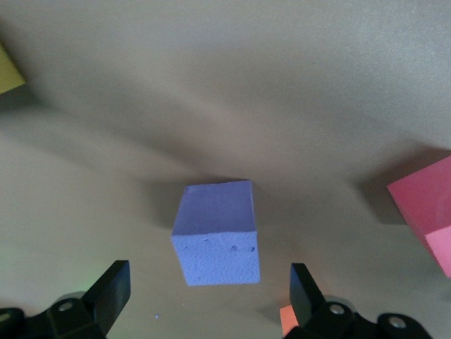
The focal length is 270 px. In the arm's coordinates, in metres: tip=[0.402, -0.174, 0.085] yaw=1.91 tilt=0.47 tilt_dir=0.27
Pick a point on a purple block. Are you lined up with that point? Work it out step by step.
Purple block: pixel (213, 236)
Where the gripper would land: (214, 227)
Error right in the image ~ -0.001 m
Error up in the image ~ -0.002 m
Image right, in the arm's axes = (cos(yaw), sin(yaw)) = (cos(1.91), sin(1.91)) = (-0.333, 0.943)
Image up, in the arm's axes = (-sin(yaw), cos(yaw)) = (-0.943, -0.333)
Move = error right * image right + error up * image up = -0.001 * (-0.333, 0.943) + (-0.002) * (-0.943, -0.333) = (0.002, 0.000) m
New position = tip + move = (0.402, -0.174) + (0.002, 0.000) = (0.404, -0.174) m
Distance to move = sqrt(0.002**2 + 0.000**2) = 0.002 m
Lined up (within 0.02 m)? 0.002 < 0.02, so yes
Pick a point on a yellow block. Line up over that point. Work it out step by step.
Yellow block: pixel (11, 79)
Where the gripper would land: (214, 227)
Error right in the image ~ -0.139 m
Error up in the image ~ 0.098 m
Image right, in the arm's axes = (cos(yaw), sin(yaw)) = (cos(1.91), sin(1.91)) = (-0.333, 0.943)
Image up, in the arm's axes = (-sin(yaw), cos(yaw)) = (-0.943, -0.333)
Move = error right * image right + error up * image up = -0.139 * (-0.333, 0.943) + 0.098 * (-0.943, -0.333) = (-0.046, -0.164) m
New position = tip + move = (0.402, -0.174) + (-0.046, -0.164) = (0.356, -0.338) m
Distance to move = sqrt((-0.046)**2 + (-0.164)**2) = 0.170 m
Lined up already (within 0.02 m)? 0.170 >= 0.02, so no
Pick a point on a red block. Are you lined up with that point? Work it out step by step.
Red block: pixel (421, 194)
Where the gripper would land: (214, 227)
Error right in the image ~ 0.162 m
Error up in the image ~ 0.009 m
Image right, in the arm's axes = (cos(yaw), sin(yaw)) = (cos(1.91), sin(1.91)) = (-0.333, 0.943)
Image up, in the arm's axes = (-sin(yaw), cos(yaw)) = (-0.943, -0.333)
Move = error right * image right + error up * image up = 0.162 * (-0.333, 0.943) + 0.009 * (-0.943, -0.333) = (-0.062, 0.150) m
New position = tip + move = (0.402, -0.174) + (-0.062, 0.150) = (0.340, -0.024) m
Distance to move = sqrt((-0.062)**2 + 0.150**2) = 0.162 m
Lined up (within 0.02 m)? 0.162 >= 0.02, so no
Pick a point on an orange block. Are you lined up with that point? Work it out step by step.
Orange block: pixel (289, 319)
Where the gripper would land: (214, 227)
Error right in the image ~ 0.080 m
Error up in the image ~ -0.192 m
Image right, in the arm's axes = (cos(yaw), sin(yaw)) = (cos(1.91), sin(1.91)) = (-0.333, 0.943)
Image up, in the arm's axes = (-sin(yaw), cos(yaw)) = (-0.943, -0.333)
Move = error right * image right + error up * image up = 0.080 * (-0.333, 0.943) + (-0.192) * (-0.943, -0.333) = (0.154, 0.139) m
New position = tip + move = (0.402, -0.174) + (0.154, 0.139) = (0.556, -0.035) m
Distance to move = sqrt(0.154**2 + 0.139**2) = 0.207 m
Lined up (within 0.02 m)? 0.207 >= 0.02, so no
